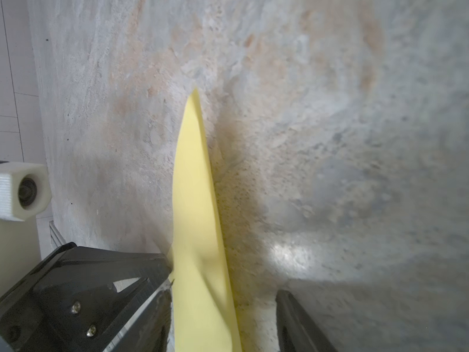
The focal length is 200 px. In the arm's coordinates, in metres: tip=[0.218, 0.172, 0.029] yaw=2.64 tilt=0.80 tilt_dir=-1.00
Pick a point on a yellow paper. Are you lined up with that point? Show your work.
Yellow paper: pixel (206, 330)
Spot straight below the gripper: (249, 279)
Offset right in the picture ≈ -0.031 m
Offset up in the picture ≈ -0.044 m
Picture right, in the arm's axes = (cos(yaw), sin(yaw)) = (cos(2.64), sin(2.64)) = (-0.877, 0.481)
Picture up, in the arm's axes = (-sin(yaw), cos(yaw)) = (-0.481, -0.877)
Move = offset right × picture right + offset up × picture up = -0.031 × (-0.877, 0.481) + (-0.044) × (-0.481, -0.877) = (0.048, 0.024) m
Target = tip + move = (0.218, 0.172) + (0.048, 0.024) = (0.266, 0.196) m
Length of the move = √(0.048² + 0.024²) = 0.054 m
Lined up (within 0.02 m)? 0.054 ≥ 0.02, so no
